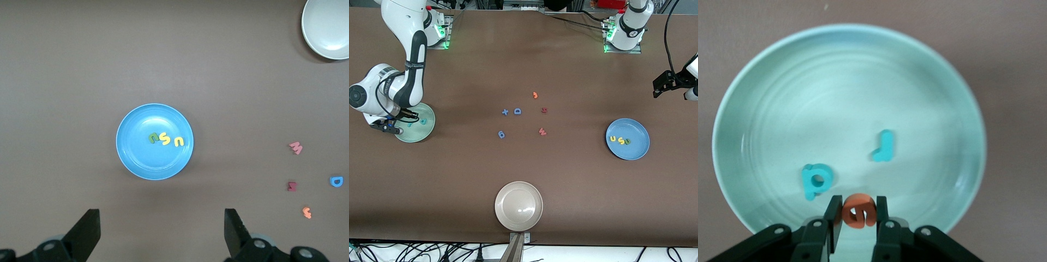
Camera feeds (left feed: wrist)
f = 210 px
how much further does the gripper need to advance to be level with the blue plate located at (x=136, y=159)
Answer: About 39.2 cm
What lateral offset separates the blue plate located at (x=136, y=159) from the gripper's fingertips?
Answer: Left 9.5 cm
